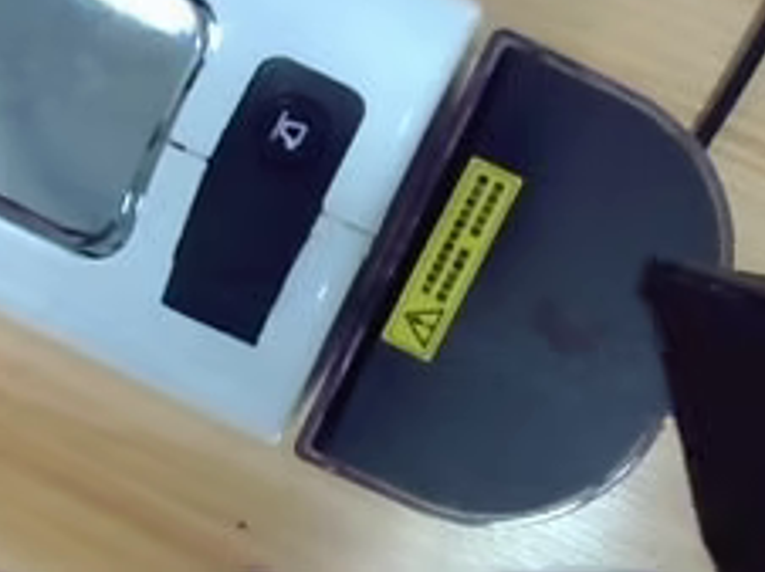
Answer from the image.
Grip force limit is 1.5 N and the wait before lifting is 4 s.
<question>Looking at this picture, how long is the object at <258, 194>? (Unit: centimetres)</question>
<answer>4.8</answer>
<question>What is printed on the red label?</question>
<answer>The label is yellow, not red; it has a warning triangle and dark text.</answer>
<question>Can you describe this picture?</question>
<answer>A white device with a dark, rounded attachment lies on a light wooden surface, with black gripper parts showing at the right edge.</answer>
<question>What width must the gripper clear to close on the object at <258, 194>? (Unit: centimetres)</question>
<answer>2.1</answer>
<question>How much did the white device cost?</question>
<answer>The photo can't show that.</answer>
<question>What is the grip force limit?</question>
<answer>1.5 N</answer>
